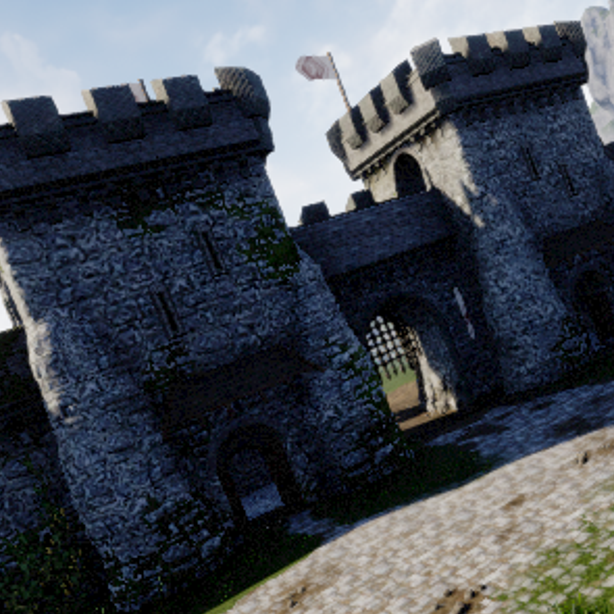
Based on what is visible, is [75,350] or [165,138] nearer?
[75,350]

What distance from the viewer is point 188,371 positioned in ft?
83.5

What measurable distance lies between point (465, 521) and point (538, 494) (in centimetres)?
209

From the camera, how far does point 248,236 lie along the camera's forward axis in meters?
27.1

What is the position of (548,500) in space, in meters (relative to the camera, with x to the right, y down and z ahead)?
(6.23, 5.00, 16.22)

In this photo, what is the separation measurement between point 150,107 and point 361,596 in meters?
18.9

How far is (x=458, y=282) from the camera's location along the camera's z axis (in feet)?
113

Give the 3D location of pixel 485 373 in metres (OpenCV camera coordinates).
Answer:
(9.57, 3.55, 34.15)

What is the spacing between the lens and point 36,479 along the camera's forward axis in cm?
2606

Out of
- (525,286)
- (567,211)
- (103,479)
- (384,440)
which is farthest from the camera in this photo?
(567,211)

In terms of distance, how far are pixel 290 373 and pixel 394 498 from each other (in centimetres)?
620

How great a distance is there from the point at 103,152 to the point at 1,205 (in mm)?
3697

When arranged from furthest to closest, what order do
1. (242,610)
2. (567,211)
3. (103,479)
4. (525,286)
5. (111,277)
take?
1. (567,211)
2. (525,286)
3. (111,277)
4. (103,479)
5. (242,610)

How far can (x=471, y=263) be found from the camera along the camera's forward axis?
33.9 meters

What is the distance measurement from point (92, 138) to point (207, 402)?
10.0 meters

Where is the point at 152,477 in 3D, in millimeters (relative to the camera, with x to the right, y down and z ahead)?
(-4955, 5759, 23498)

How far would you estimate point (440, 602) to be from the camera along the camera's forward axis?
44.6ft

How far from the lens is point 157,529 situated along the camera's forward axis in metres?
23.1

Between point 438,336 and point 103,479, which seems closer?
point 103,479

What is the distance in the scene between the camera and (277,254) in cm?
2743

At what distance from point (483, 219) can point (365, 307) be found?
7252mm

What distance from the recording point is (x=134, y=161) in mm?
25489

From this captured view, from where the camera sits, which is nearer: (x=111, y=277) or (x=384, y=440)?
(x=111, y=277)
